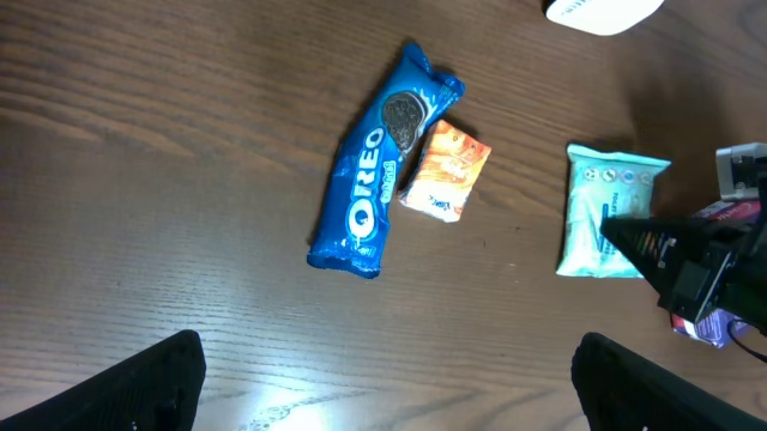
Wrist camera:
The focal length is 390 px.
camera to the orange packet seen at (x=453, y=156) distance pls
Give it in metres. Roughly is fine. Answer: Roughly 0.32 metres from the viewpoint.
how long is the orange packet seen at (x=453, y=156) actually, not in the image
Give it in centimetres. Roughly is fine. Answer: I'd guess 7 centimetres.
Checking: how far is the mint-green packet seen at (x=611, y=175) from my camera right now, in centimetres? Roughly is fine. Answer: About 37 centimetres from the camera.
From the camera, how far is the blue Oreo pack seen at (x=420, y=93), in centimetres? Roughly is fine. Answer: I'd say 31 centimetres.
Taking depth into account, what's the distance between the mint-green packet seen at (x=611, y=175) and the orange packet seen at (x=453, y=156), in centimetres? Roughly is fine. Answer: approx 17 centimetres
